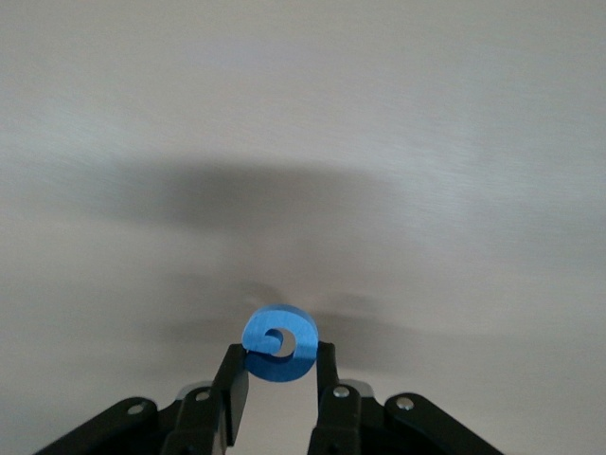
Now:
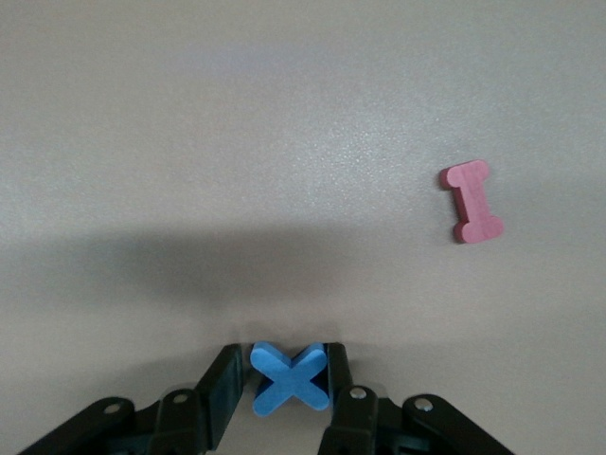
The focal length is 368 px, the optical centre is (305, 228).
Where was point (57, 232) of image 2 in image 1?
hidden
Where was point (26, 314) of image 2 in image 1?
out of view
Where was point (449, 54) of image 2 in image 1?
[511, 391]
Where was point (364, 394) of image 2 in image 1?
on the gripper
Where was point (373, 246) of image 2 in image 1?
out of view
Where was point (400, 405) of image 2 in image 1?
on the gripper
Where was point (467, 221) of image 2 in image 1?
out of view
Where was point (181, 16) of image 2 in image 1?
[313, 316]
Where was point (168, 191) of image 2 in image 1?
[272, 432]
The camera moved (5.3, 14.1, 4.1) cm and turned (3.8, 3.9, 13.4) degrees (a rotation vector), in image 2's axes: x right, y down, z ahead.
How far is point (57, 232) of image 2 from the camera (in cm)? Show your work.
Match in image 1: hidden, so can't triangulate
Estimated depth: about 14.9 cm
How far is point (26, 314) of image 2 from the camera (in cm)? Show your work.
Match in image 1: out of view, so can't triangulate
Estimated depth: about 15.1 cm
